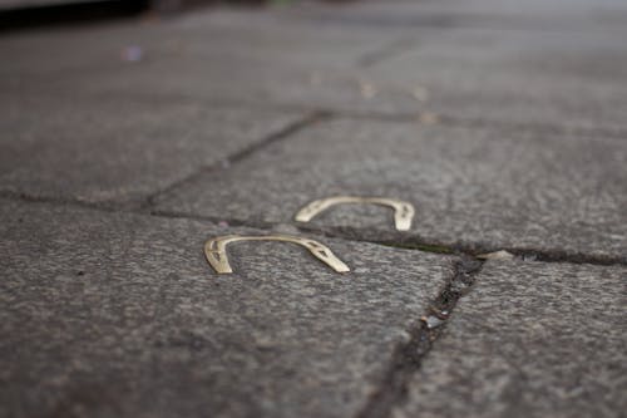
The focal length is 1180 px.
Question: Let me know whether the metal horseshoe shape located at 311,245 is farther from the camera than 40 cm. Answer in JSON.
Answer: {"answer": true}

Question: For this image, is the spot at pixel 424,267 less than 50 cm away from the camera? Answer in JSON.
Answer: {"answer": false}

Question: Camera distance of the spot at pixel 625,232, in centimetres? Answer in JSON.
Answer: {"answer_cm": 99.6}

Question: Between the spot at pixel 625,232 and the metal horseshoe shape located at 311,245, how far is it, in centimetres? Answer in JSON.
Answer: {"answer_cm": 26.6}

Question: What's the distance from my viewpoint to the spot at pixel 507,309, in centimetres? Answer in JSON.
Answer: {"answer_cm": 87.4}

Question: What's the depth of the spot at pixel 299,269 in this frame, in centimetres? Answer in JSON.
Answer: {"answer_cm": 92.3}

